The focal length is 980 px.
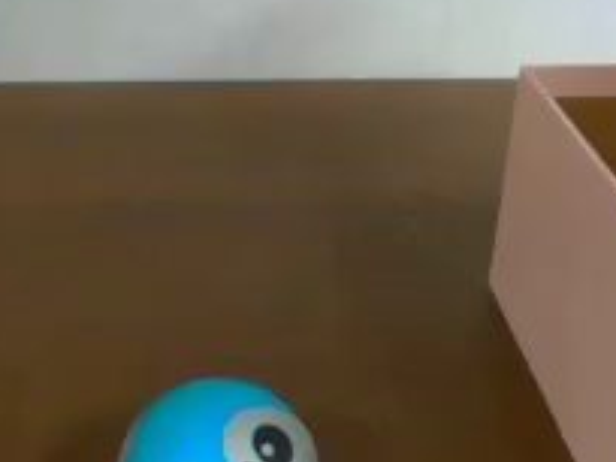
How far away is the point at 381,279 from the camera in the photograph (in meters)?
0.435

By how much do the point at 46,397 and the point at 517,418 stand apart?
17.3 centimetres

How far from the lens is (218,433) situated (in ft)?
0.870

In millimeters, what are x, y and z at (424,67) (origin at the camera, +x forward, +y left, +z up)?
(626, -73, 104)

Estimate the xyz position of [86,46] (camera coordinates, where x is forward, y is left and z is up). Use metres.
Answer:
(0.599, 0.137, 0.114)

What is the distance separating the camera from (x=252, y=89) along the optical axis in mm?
609

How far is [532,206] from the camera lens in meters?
0.378

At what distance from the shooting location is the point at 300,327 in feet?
1.321

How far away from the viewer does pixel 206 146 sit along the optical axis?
541 mm

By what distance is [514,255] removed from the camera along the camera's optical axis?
0.400 metres

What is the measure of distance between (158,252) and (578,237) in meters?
0.196

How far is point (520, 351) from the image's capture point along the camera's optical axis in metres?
0.394

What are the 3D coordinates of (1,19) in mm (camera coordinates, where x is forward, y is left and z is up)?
(585, 186, 128)

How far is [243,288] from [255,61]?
0.754 ft

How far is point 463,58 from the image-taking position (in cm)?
62.5

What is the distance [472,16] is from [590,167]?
0.310m

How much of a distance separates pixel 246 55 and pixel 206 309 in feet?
0.804

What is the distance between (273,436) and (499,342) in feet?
0.510
